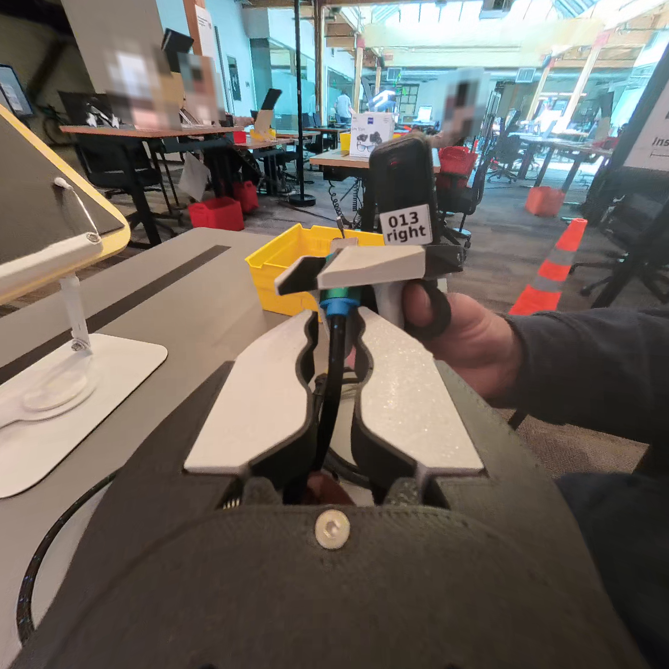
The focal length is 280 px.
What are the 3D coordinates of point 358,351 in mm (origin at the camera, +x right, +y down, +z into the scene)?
(9, 6, 102)

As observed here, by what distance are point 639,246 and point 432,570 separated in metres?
0.752

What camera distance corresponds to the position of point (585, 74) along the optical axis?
482.2cm

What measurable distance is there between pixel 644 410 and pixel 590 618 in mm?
307

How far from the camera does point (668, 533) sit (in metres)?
0.200

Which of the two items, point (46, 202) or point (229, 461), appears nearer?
point (229, 461)

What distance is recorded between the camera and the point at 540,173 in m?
4.501

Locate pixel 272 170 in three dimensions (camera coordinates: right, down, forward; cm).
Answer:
(-87.7, -232.5, 398.0)

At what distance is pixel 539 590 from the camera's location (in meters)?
0.042

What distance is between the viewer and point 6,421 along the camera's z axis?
1.053ft

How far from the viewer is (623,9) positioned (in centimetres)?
440.5

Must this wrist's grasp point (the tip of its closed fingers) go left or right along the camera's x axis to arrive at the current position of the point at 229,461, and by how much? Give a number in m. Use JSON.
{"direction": "left", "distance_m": 0.024}

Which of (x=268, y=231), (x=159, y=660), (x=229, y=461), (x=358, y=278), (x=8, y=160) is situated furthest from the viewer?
(x=268, y=231)

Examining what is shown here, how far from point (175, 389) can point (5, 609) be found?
21.3 cm

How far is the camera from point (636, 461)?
104.4 cm

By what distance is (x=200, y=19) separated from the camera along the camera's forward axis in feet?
10.735

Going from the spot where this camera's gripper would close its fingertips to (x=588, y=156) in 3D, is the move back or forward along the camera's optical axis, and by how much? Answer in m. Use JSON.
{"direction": "forward", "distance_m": 3.587}

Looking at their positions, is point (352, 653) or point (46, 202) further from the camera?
point (46, 202)

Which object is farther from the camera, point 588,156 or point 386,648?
point 588,156

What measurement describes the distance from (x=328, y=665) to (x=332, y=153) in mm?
2252

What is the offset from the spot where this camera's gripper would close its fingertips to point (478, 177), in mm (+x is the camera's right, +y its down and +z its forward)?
(1185, -1281, 2166)

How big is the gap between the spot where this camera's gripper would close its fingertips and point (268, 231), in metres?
3.104

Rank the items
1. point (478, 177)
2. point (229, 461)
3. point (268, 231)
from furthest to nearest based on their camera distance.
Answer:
1. point (268, 231)
2. point (478, 177)
3. point (229, 461)

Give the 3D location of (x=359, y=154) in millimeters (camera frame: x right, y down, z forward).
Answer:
(159, -1133, 1770)

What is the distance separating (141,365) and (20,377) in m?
0.148

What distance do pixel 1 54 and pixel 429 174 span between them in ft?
26.936

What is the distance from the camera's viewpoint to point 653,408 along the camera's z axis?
24.1cm
